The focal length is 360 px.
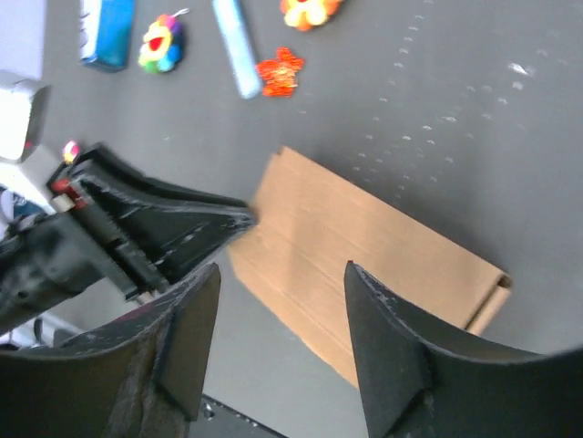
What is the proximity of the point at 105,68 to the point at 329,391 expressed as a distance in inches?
20.01

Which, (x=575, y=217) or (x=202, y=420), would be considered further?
(x=202, y=420)

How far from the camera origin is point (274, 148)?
0.342m

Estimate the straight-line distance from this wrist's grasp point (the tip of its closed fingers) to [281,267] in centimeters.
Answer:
10.6

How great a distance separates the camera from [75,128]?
1.896ft

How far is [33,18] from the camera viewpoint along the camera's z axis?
2.241 feet

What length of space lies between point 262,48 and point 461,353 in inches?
13.98

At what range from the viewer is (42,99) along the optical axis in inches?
7.60

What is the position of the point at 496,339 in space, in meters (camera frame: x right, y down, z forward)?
(0.135, 0.078, 0.233)

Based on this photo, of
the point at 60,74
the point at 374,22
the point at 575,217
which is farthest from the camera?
the point at 60,74

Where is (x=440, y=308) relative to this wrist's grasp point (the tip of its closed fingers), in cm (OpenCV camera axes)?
(8.6, 2.8, 4.7)

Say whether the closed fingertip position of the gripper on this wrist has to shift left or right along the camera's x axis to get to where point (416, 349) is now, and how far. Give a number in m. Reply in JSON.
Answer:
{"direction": "right", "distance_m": 0.028}

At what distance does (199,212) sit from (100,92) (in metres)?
0.411

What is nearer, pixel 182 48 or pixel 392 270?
pixel 392 270

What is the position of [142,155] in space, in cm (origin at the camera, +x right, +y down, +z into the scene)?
(-19.5, -8.7, 46.6)

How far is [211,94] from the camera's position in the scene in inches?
15.51

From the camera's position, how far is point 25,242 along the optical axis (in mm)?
223

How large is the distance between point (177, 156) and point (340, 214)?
262 millimetres

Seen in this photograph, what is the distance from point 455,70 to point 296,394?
0.294 meters

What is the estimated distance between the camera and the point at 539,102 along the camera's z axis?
22.3 centimetres

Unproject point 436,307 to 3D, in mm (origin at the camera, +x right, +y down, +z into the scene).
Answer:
(81, 47, 197)

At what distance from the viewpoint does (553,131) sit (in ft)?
0.719

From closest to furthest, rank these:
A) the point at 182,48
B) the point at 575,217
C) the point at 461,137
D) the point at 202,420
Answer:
the point at 575,217, the point at 461,137, the point at 202,420, the point at 182,48

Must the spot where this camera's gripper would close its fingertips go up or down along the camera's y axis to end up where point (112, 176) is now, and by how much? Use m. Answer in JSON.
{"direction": "up", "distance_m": 0.048}

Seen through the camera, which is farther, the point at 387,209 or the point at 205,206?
the point at 205,206

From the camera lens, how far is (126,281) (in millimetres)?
229

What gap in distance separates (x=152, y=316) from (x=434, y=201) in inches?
8.73
